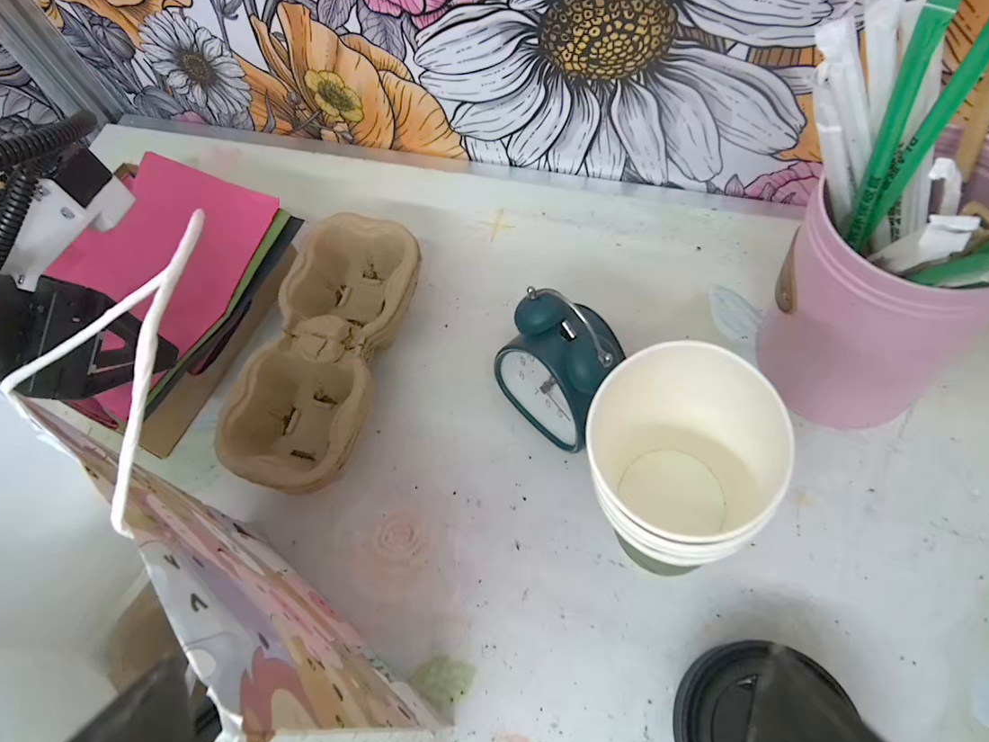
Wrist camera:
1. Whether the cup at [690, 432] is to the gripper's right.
Yes
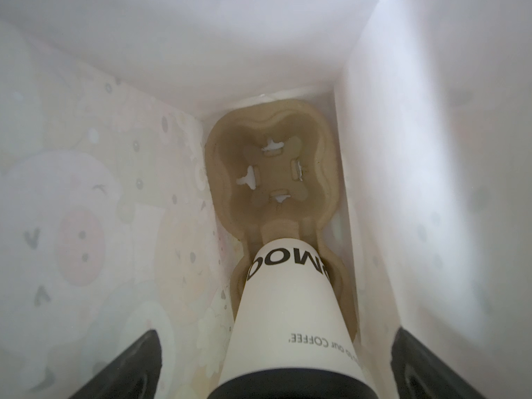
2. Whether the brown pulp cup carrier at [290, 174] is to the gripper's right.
Yes
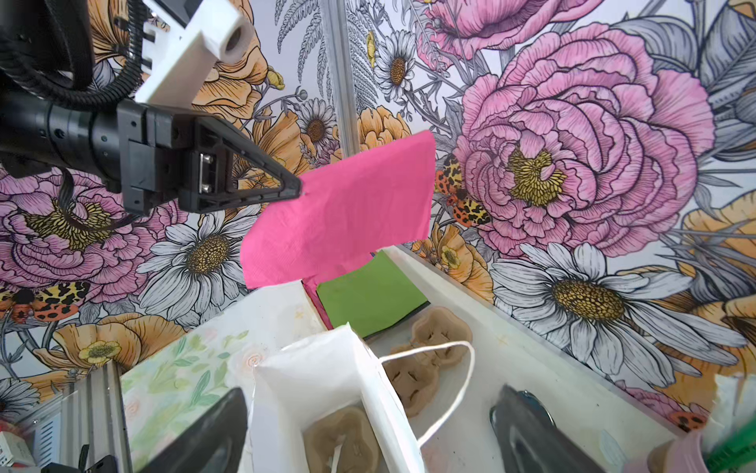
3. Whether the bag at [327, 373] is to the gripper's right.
No
